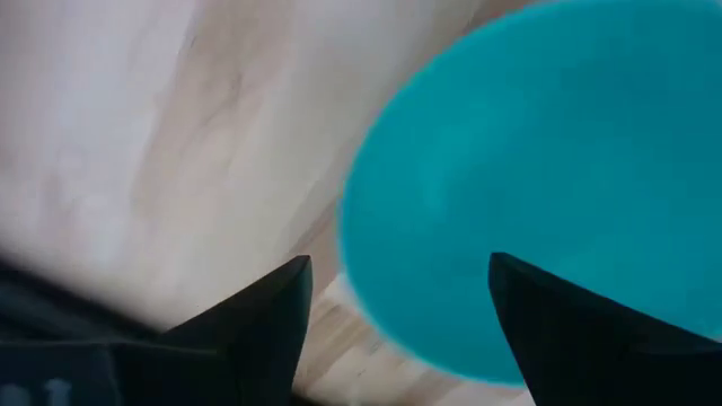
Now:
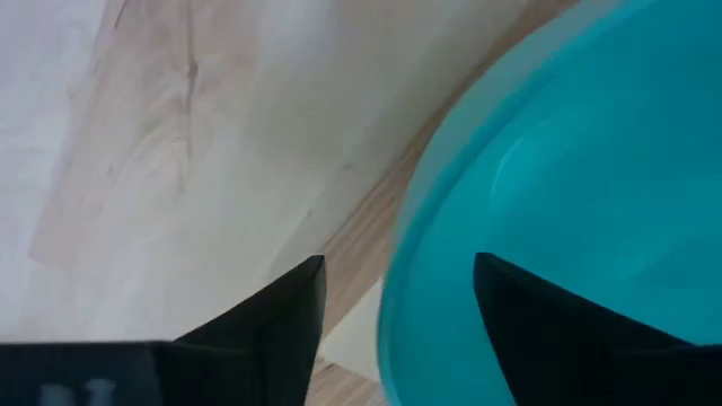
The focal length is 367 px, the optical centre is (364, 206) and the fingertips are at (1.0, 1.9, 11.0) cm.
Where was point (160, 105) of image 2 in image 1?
[215, 105]
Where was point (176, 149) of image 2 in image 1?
[225, 134]
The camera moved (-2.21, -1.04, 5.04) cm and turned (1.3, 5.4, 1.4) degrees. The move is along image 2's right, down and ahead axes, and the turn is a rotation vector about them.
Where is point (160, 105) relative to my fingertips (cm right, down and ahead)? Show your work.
Same point in image 1: (215, 105)
Lens distortion: small
With the camera's turn undone = (215, 105) rotated by (-1.3, -5.4, -1.4) degrees = (172, 114)
Parallax in x = 172 − 160 = 12 px
Pixels from centre = 172 − 364 = -192 px
Depth = (focal length × move right − pixels from centre × move ahead) ÷ parallax = (367 × (-2.21) − (-192) × 5.04) ÷ 12 = (-811.07 − (-967.68)) ÷ 12 = 156.61 ÷ 12 = 13.1 cm
Right of the camera ≈ -7.4 cm
Down from the camera ≈ -3.7 cm
From the fingertips = (right, down, depth) − fingertips = (-7.4, -3.7, 13.1) − (1.0, 1.9, 11.0) = (-8.4, -5.6, 2.1) cm
Between the fingers? no
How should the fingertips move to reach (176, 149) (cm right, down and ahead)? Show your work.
Same point in image 1: (225, 134)
Lens distortion: small
With the camera's turn undone = (225, 134) rotated by (-1.3, -5.4, -1.4) degrees = (183, 144)
Parallax in x = 183 − 176 = 7 px, too small to triangulate
Estimated depth ≈ 13.3 cm
Right of the camera = (x − centre x) × depth ÷ focal length = (176 − 364) × 13.3 ÷ 367 = -6.8 cm
Down from the camera = (y − centre y) × depth ÷ focal length = (149 − 206) × 13.3 ÷ 367 = -2.1 cm
From the fingertips = (right, down, depth) − fingertips = (-6.8, -2.1, 13.3) − (1.0, 1.9, 11.0) = (-7.8, -4.0, 2.3) cm
Between the fingers? no
